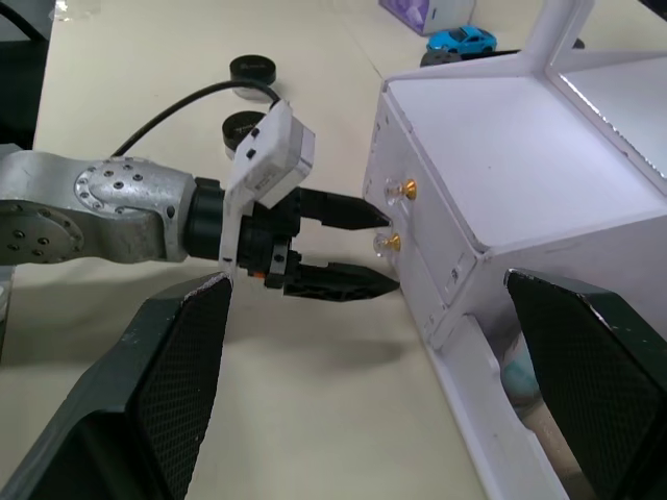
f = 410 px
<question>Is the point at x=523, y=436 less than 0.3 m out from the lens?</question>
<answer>Yep</answer>
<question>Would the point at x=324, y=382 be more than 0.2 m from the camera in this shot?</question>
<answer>Yep</answer>
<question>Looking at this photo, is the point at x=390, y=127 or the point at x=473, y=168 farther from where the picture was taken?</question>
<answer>point at x=390, y=127</answer>
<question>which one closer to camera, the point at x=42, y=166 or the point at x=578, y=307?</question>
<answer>point at x=578, y=307</answer>
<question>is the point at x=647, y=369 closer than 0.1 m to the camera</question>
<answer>Yep</answer>
